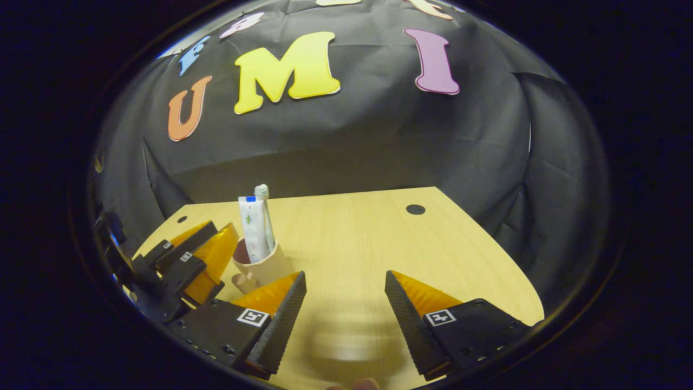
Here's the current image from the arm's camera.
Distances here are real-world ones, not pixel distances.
What distance separates the spot at (267, 175) from the spot at (390, 153)?
about 39.5 centimeters
What distance separates the spot at (395, 118) from the spot at (263, 317)?
about 54.7 centimeters
What distance separates the spot at (320, 253) from the spot at (403, 221)?
about 19.5 centimeters
